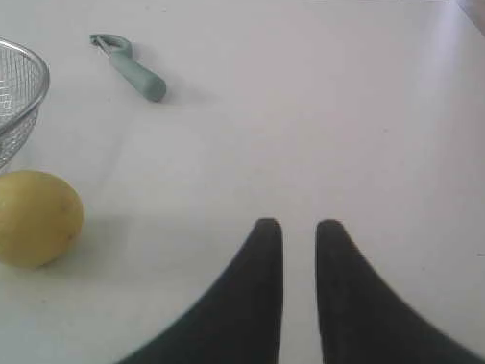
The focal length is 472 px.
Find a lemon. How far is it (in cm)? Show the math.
Position in the image: (32, 218)
Opposite edges: (36, 171), (36, 267)
Apparent size = 267 - 171 = 96 px
True size: about 5.9 cm
Distance from the camera = focal length * true size / apparent size = 472 * 5.9 / 96 = 29.0 cm
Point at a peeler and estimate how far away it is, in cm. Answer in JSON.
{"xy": [130, 65], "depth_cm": 47.9}
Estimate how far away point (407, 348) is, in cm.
6.2
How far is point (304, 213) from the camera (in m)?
0.345
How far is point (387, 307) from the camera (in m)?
0.074
